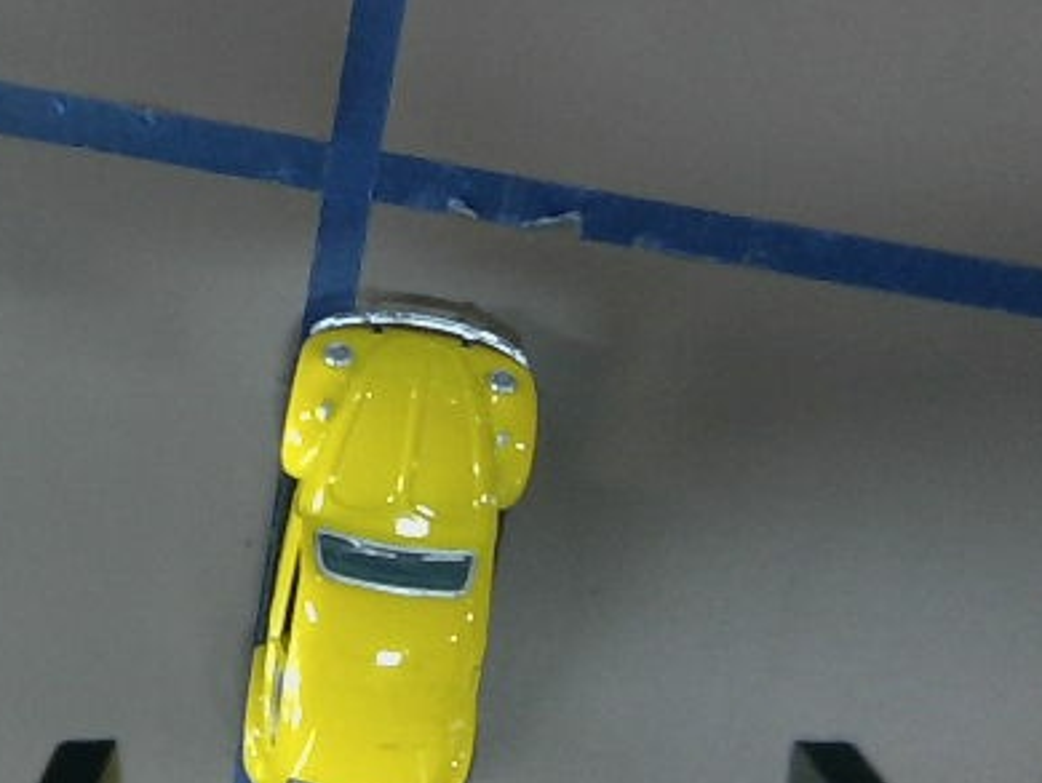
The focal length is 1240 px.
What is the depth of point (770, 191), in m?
0.240
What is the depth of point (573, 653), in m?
0.263
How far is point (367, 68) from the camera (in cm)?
23.5
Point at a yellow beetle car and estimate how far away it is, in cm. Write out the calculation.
Position in the image: (407, 452)
Edges: (278, 556), (491, 597)
Size in the image = √((491 − 278)² + (597 − 556)²) = 217 px
Real size ≈ 4.0 cm
Depth = focal length × real size / size in the image = 1240 × 4.0 / 217 = 22.9 cm
